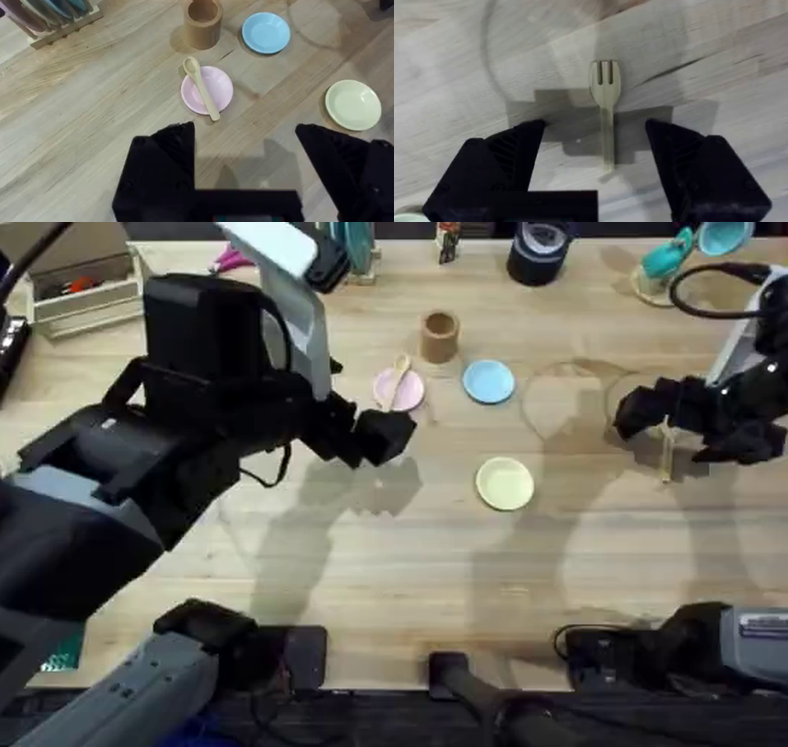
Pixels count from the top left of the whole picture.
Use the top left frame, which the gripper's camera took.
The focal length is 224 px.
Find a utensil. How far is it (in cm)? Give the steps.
Position in the image: (202, 88)
Edges: (186, 57), (220, 118)
Apparent size = √((220 - 186)² + (118 - 57)²) = 70 px
Actual size ≈ 10.9 cm
Depth = focal length × actual size / apparent size = 224 × 10.9 / 70 = 34.9 cm
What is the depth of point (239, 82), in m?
0.35
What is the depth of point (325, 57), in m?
0.37
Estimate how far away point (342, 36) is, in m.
0.38
